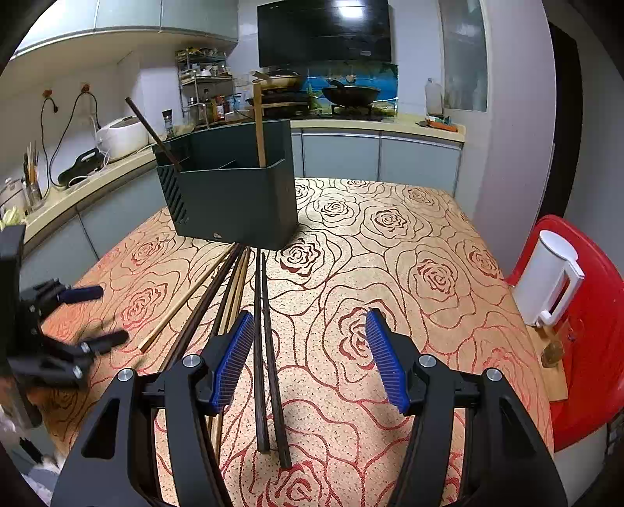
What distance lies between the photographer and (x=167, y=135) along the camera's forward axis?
1038mm

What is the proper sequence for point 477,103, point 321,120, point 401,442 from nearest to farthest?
point 401,442 → point 477,103 → point 321,120

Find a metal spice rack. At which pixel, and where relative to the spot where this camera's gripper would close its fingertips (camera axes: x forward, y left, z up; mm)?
(203, 95), offset (1037, 678, 1054)

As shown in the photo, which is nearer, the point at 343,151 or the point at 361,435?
the point at 361,435

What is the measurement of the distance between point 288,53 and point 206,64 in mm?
540

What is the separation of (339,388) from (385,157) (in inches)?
40.68

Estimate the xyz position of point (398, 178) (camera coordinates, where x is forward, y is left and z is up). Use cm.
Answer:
(101.9, -41.0, 35.7)

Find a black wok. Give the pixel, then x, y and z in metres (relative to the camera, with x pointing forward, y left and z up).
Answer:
(351, 93), at (0.975, -0.203, 0.800)

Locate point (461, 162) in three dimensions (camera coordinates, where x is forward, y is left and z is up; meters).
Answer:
(0.854, -0.675, 0.416)

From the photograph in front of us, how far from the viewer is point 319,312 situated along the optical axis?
0.230 m

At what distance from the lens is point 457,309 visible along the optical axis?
21.6cm

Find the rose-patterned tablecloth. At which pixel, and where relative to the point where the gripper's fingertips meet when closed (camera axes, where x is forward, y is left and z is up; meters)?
[390, 242], offset (0.194, -0.111, 0.056)

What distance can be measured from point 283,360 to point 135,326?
0.582ft

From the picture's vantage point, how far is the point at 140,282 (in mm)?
274

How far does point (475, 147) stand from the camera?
2.268 feet

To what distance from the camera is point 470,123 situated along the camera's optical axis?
71.2cm

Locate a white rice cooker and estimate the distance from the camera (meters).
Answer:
(120, 136), 0.760 meters

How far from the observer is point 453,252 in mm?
296

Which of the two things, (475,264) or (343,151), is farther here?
(343,151)

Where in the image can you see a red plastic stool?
(585,332)

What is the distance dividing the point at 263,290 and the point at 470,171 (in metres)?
0.940

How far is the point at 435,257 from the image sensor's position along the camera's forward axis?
0.953 ft

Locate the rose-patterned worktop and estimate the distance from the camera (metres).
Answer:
(410,254), 0.300 metres
